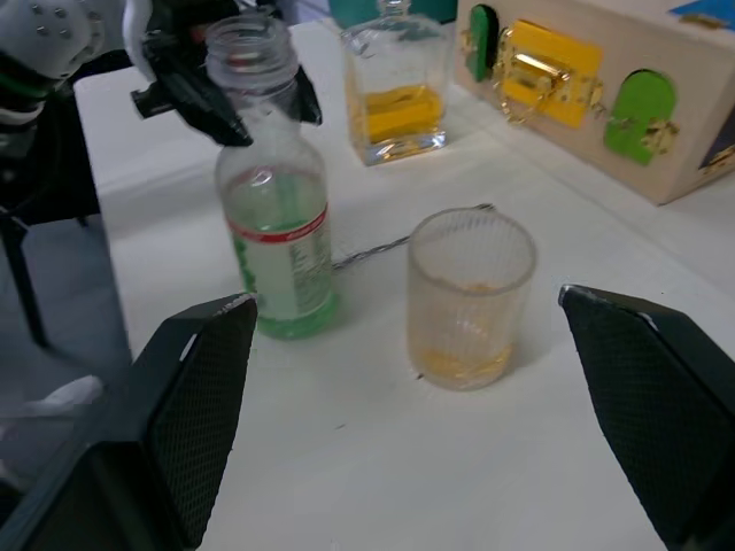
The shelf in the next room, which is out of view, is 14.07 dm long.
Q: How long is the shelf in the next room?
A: 14.07 dm
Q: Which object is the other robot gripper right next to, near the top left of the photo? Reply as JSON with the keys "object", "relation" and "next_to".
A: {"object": "robot gripper", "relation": "next to", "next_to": "plastic bottle"}
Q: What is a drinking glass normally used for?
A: Holding drinks
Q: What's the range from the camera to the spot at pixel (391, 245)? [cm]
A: 37.1
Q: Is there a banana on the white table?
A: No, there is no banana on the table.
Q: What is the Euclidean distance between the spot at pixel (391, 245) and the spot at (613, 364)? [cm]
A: 29.2
